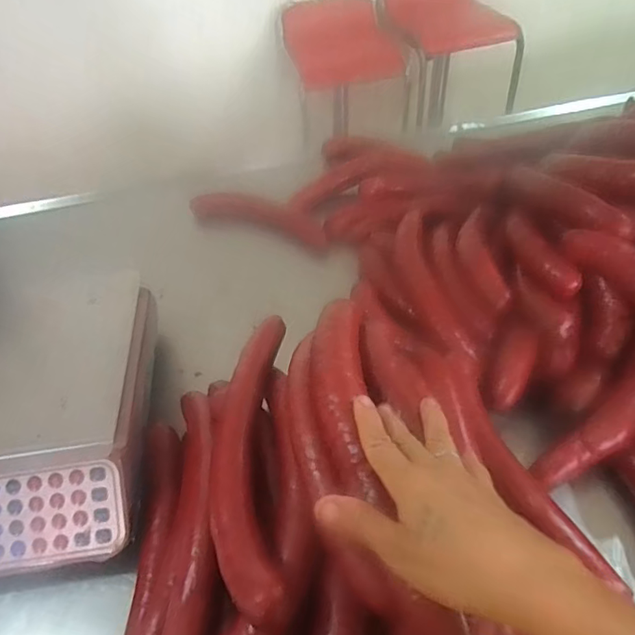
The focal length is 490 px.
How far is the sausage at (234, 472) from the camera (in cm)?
41.2
